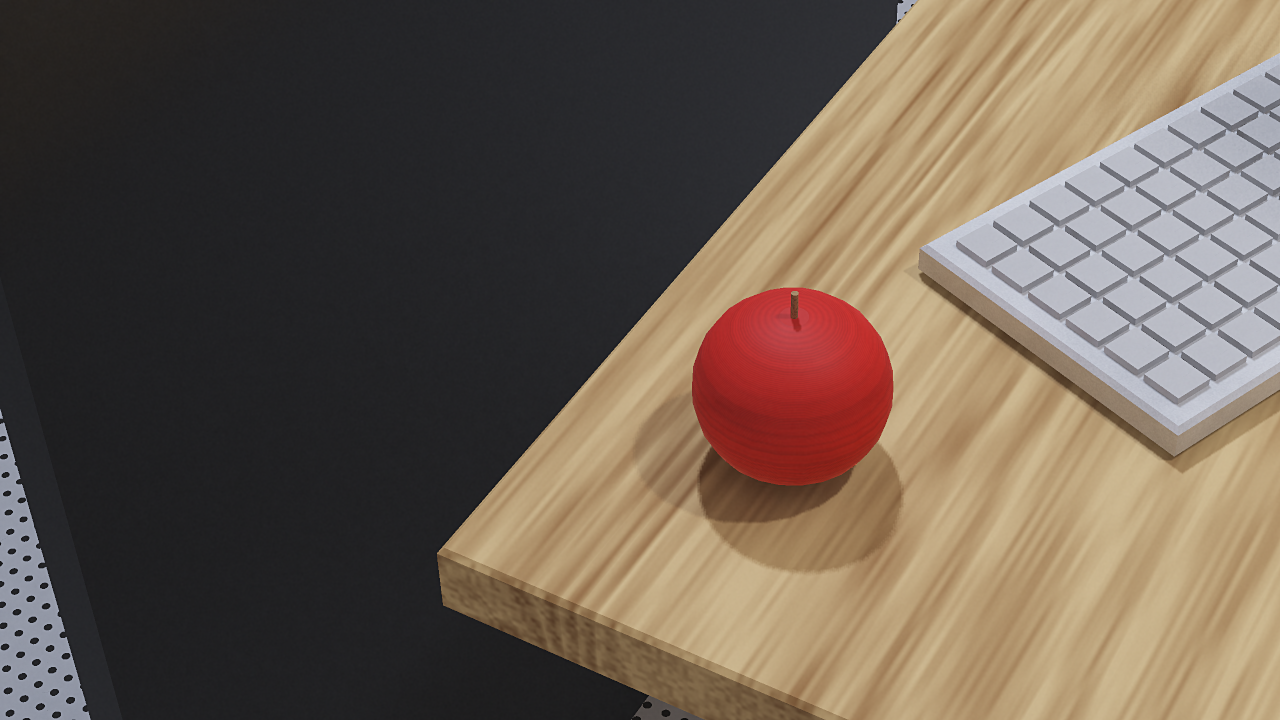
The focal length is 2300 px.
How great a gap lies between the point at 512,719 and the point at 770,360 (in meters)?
0.611

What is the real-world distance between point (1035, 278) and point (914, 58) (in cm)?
16.9

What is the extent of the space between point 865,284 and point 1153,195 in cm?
11.6

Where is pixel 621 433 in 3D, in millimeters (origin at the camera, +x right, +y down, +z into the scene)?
(-7, 26, 812)

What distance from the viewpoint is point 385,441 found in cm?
107.4

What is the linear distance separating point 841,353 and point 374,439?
0.365m

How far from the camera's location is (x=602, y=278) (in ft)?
4.023

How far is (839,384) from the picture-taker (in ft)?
2.463

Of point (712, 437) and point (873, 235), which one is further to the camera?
point (873, 235)

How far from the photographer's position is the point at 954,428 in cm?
81.0

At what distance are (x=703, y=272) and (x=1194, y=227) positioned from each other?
0.185m

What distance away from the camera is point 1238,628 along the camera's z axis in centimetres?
73.8

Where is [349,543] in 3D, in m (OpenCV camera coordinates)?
(-0.136, 0.086, 1.075)

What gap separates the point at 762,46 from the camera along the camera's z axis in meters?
1.314

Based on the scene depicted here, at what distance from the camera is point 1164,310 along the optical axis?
2.716 feet

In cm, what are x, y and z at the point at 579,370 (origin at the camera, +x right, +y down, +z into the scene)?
(-3.3, 0.6, 123.9)

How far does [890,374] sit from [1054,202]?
0.468 ft

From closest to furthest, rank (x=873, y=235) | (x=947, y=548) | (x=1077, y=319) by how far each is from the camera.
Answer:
(x=947, y=548) < (x=1077, y=319) < (x=873, y=235)

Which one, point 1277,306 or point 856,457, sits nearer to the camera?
point 856,457

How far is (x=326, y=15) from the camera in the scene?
0.915m

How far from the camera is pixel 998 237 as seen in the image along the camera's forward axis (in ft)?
2.824

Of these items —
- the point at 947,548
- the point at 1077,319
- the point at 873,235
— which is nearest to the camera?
the point at 947,548
